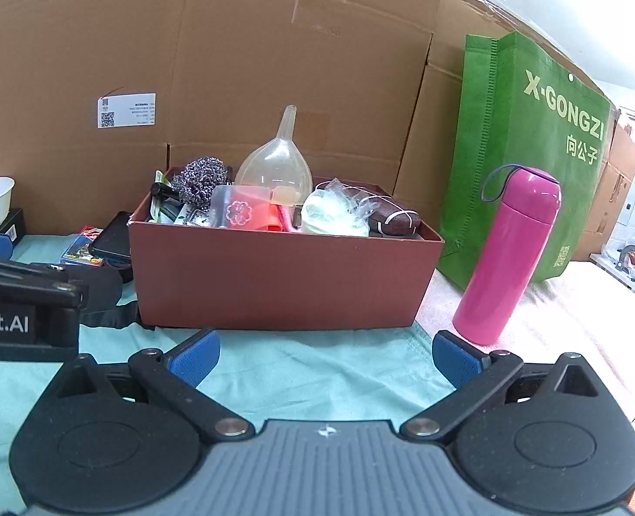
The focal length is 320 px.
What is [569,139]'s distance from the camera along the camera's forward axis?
1.162 feet

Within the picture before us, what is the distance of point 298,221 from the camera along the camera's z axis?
299 mm

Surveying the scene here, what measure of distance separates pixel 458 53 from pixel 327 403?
0.50 m

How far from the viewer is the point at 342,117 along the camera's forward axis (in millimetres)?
408

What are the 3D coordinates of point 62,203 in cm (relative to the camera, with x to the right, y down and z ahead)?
(-36.5, -7.7, 35.1)

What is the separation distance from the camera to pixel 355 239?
0.902ft

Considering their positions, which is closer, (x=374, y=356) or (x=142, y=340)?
(x=142, y=340)

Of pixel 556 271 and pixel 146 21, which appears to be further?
pixel 556 271

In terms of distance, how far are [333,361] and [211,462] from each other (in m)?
0.23

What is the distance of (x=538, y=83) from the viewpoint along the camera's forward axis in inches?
12.04

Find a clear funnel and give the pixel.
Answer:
[277,165]

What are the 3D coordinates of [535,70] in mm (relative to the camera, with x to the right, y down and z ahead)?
(282, -247, 299)

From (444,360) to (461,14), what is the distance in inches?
20.00

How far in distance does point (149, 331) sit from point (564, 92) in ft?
1.96

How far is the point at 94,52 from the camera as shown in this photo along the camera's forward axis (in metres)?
0.27

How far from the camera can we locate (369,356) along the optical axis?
0.28 meters

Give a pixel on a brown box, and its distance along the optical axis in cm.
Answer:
[280,276], 27.8 cm

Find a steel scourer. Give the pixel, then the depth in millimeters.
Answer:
(199,182), 293 millimeters

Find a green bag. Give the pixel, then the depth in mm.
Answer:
(528, 154), 338 mm

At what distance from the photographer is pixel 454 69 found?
0.40 meters

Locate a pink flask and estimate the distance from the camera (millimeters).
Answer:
(508,254), 293 millimeters

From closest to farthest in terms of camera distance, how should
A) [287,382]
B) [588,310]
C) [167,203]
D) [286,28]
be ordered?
[287,382] < [167,203] < [286,28] < [588,310]
